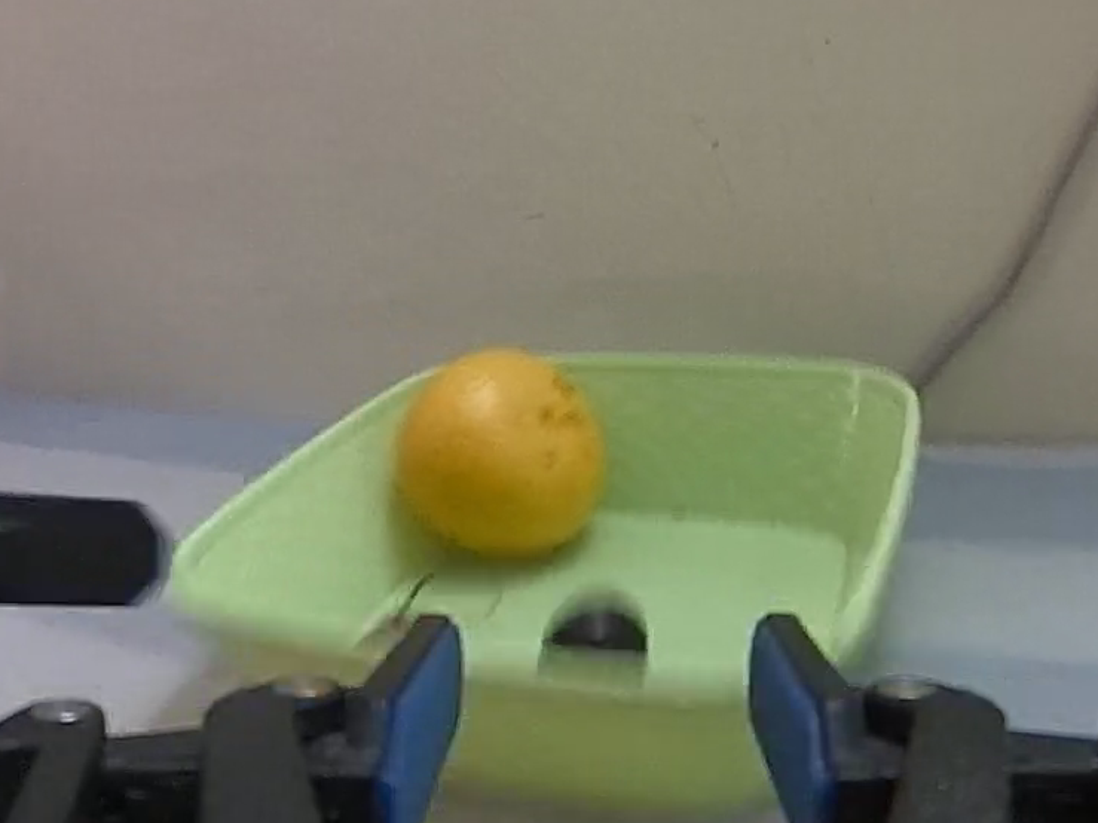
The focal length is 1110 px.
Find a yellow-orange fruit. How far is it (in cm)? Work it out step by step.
Location: (499, 449)
Edge pixels: (392, 456), (606, 456)
Apparent span = 606 − 392 = 214 px
Physical span ≈ 6.6 cm
Depth = focal length × physical span ÷ apparent span = 1110 × 6.6 ÷ 214 = 34.2 cm
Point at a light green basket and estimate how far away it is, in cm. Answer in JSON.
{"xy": [773, 412], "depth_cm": 35.0}
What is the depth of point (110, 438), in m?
0.50
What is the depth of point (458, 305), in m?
0.46
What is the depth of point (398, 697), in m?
0.10
